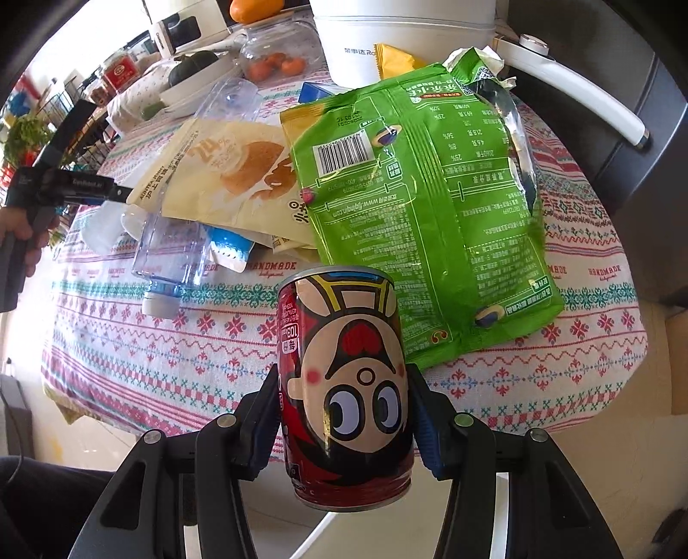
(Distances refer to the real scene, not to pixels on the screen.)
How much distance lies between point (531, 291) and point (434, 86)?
13.5 centimetres

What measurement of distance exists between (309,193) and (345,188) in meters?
0.02

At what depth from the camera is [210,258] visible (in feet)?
0.67

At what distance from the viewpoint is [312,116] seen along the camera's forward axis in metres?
0.14

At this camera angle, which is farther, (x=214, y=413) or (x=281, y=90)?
(x=281, y=90)

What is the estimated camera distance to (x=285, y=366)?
0.09m

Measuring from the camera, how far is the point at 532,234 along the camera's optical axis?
0.12m

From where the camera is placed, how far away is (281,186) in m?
0.15

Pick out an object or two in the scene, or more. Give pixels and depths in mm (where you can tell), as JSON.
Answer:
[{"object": "clear bottle", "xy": [180, 240]}, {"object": "green snack bag", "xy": [425, 206], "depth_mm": 124}, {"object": "dark chair", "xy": [629, 190]}, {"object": "cream bread wrapper", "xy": [224, 171], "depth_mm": 146}]

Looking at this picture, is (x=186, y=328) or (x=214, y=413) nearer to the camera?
(x=214, y=413)

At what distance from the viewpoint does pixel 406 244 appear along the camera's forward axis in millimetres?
132

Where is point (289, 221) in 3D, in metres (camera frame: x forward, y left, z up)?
(0.153, 0.034, 0.049)

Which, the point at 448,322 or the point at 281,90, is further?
the point at 281,90

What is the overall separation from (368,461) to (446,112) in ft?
0.54

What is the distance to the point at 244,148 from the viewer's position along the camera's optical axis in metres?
0.15

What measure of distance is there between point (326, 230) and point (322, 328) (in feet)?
0.25

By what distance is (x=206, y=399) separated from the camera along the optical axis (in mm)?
164

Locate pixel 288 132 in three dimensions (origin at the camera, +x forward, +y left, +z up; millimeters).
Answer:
(139, 36, 106)
